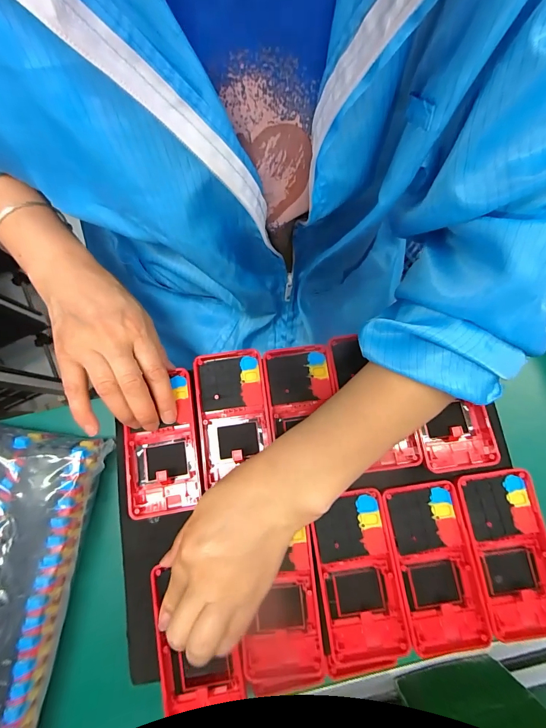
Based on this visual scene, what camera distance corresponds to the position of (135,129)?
18.8 centimetres

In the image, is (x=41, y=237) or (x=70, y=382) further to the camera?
(x=41, y=237)

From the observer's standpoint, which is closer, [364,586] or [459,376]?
[459,376]

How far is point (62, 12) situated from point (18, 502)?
1.070ft

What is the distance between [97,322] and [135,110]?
0.155 meters

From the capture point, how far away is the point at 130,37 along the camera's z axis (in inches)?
5.58

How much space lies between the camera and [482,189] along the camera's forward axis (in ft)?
0.615

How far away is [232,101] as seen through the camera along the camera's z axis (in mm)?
187

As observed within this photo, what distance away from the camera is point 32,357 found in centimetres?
110.5

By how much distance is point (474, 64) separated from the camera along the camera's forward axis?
15.1 centimetres

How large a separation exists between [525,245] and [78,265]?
33.3 cm

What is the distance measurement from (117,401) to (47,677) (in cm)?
23.9

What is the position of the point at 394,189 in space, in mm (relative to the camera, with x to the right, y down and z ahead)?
(76, -109, 209)

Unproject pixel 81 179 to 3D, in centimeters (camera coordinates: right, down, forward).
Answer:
(-13.4, -12.9, 23.3)

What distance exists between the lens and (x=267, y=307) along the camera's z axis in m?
0.375

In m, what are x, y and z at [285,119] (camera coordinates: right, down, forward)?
(0.007, -0.142, 0.194)

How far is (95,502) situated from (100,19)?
1.134ft

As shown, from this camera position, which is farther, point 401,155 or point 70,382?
point 70,382

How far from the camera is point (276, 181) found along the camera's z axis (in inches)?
8.72

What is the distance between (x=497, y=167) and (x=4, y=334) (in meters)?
1.173

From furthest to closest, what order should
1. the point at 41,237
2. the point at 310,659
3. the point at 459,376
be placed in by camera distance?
the point at 41,237 > the point at 310,659 > the point at 459,376

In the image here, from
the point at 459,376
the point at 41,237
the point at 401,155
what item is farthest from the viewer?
the point at 41,237

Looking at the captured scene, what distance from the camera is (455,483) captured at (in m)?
0.280
